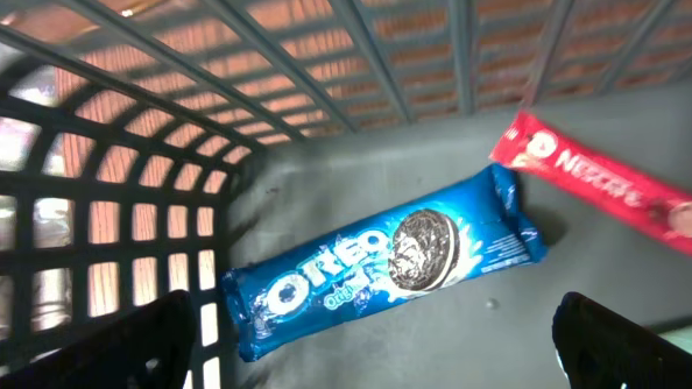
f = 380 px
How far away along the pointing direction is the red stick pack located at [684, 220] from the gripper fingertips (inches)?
3.9
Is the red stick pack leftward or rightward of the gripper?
right
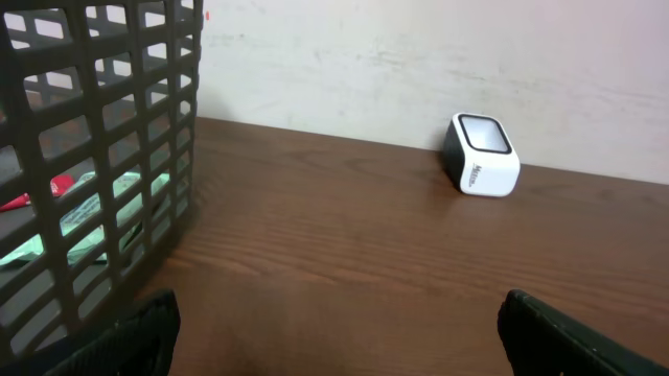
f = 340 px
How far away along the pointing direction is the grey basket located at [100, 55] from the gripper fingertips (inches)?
3.3
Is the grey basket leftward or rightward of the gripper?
left
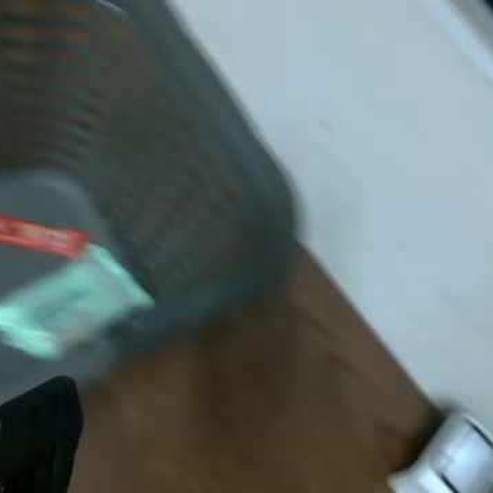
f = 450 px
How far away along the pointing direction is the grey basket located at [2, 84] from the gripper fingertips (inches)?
13.0
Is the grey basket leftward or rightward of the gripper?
left
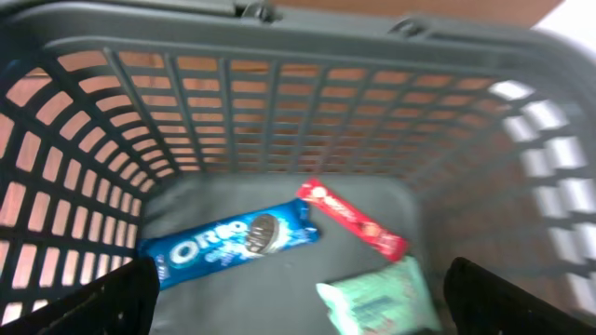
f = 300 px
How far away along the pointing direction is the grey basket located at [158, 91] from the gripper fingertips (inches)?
6.6
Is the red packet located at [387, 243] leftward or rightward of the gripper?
right
